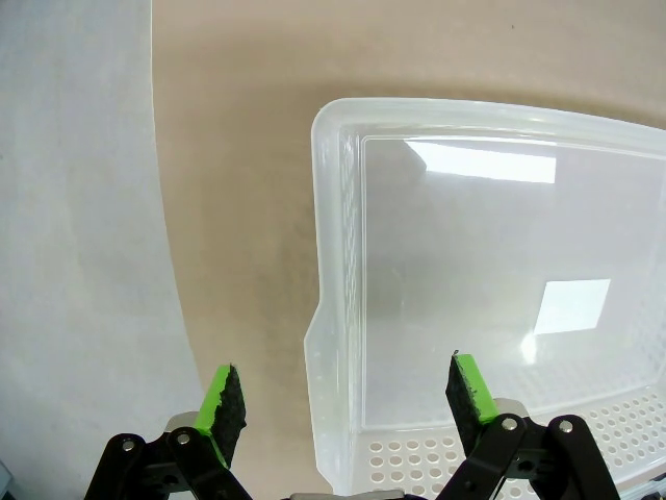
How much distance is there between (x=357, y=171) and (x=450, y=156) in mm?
44

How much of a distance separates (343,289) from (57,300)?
30.8cm

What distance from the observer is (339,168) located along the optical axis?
3.88 inches

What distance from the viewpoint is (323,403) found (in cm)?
12.8

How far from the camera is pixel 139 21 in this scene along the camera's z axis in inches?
5.89

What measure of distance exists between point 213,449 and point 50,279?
10.96 inches

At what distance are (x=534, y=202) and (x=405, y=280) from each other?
0.078m

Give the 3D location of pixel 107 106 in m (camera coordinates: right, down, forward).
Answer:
(-0.130, -0.086, 0.179)

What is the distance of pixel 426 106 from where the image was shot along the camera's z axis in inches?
3.43

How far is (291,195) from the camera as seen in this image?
6.91 inches

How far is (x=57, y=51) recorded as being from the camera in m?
0.166

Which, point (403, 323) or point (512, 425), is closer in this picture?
point (512, 425)

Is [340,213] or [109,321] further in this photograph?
[109,321]

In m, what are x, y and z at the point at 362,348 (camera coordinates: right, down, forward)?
(0.017, 0.052, 0.206)

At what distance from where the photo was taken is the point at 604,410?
0.706 ft

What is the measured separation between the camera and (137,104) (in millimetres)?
173

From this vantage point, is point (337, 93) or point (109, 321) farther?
point (109, 321)

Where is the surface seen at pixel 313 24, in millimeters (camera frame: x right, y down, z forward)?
(-8, -101, 144)

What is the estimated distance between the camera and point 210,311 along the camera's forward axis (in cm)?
20.3

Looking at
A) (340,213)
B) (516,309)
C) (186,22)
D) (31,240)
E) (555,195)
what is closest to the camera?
(340,213)

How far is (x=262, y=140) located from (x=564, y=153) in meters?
0.148

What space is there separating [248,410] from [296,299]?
0.311ft

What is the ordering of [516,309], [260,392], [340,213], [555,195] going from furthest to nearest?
1. [260,392]
2. [516,309]
3. [555,195]
4. [340,213]
